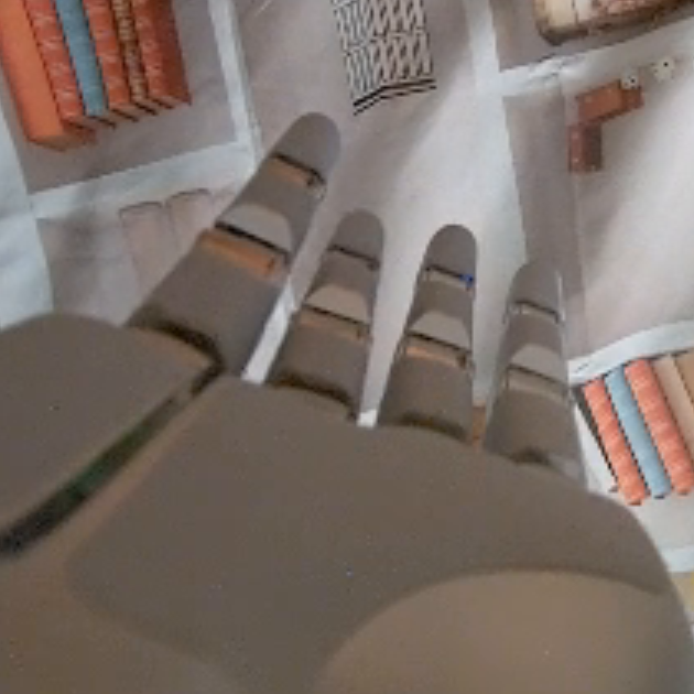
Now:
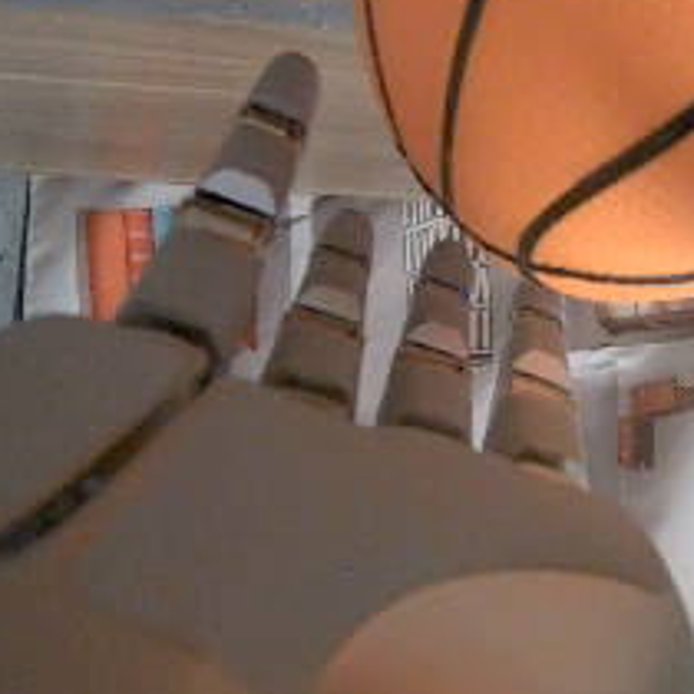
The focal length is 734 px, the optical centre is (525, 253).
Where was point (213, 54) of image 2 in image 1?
out of view
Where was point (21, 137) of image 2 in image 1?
out of view
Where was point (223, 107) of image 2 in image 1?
out of view
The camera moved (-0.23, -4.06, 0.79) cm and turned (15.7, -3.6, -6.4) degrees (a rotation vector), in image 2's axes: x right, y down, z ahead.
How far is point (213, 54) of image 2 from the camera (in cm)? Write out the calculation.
Match in image 1: out of view, so can't triangulate
Depth by eye ≈ 32.6 cm
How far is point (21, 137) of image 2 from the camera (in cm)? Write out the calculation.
Match in image 1: out of view, so can't triangulate
Depth by eye ≈ 45.4 cm
